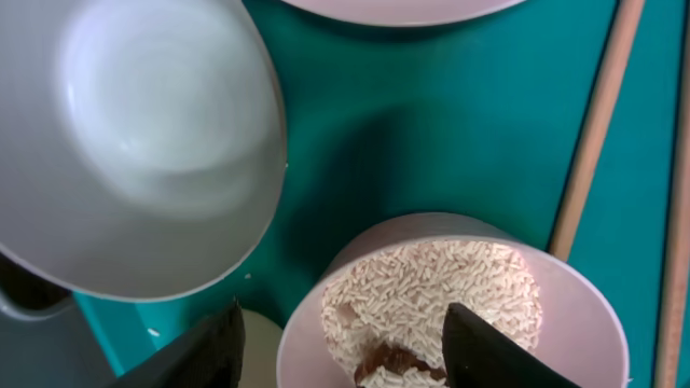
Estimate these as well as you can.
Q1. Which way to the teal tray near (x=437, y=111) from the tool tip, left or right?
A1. Right

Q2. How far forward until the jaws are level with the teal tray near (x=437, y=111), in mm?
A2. 67 mm

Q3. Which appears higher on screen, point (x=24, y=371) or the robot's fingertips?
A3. The robot's fingertips

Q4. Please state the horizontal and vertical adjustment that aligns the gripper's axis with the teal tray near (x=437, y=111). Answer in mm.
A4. Right 37 mm; up 43 mm

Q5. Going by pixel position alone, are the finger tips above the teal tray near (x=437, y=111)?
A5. No

